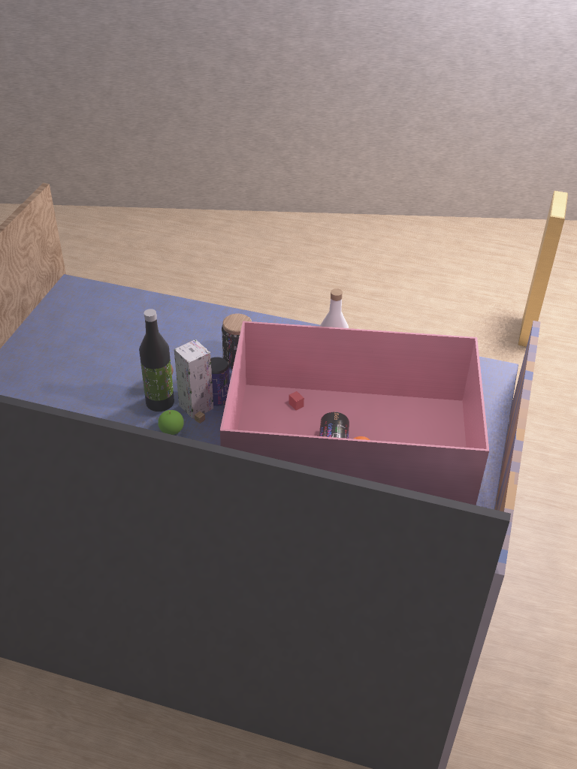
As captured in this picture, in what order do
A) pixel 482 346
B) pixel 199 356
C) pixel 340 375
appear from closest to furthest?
pixel 199 356 → pixel 340 375 → pixel 482 346

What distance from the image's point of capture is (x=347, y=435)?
7.231 feet

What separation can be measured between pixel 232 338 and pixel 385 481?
2.020 feet

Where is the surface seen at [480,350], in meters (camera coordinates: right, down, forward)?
(0.843, -0.150, 3.878)

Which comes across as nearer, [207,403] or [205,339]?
[207,403]

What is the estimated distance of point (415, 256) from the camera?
4413 mm

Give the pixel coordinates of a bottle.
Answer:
[155, 366]

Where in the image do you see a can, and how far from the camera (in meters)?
[220,380], 2.296 meters

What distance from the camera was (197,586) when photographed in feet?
7.046

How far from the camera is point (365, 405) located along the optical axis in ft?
7.768

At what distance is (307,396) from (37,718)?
1250mm

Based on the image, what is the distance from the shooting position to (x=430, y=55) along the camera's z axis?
13.520 feet

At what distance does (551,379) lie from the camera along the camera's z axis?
3.742 meters

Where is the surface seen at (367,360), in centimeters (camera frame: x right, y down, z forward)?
(20.6, -6.4, 232.1)

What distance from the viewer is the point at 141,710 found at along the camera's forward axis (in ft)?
8.579

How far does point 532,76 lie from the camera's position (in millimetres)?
4177

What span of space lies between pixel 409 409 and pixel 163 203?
107.77 inches

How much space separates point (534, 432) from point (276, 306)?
51.44 inches
